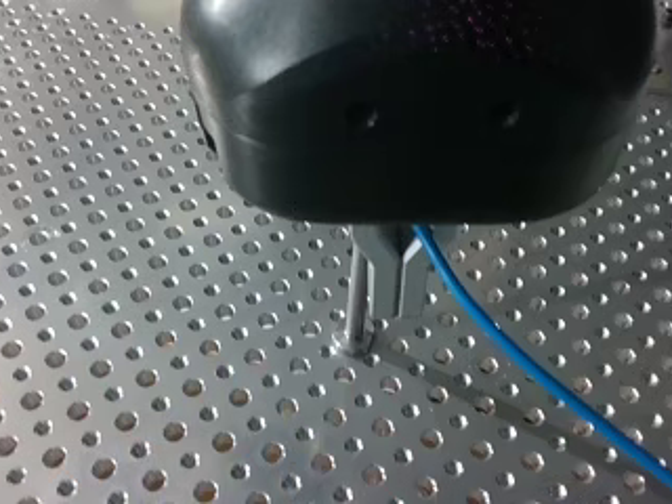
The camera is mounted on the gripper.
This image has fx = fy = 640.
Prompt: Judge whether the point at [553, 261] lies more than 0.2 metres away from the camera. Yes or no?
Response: yes

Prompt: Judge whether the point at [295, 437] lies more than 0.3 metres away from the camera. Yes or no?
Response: no

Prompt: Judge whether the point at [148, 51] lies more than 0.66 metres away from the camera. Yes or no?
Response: no

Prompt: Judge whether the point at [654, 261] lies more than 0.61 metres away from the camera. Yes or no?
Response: no

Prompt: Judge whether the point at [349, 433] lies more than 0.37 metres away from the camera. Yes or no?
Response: no

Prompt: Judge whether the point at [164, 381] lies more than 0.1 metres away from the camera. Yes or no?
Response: yes

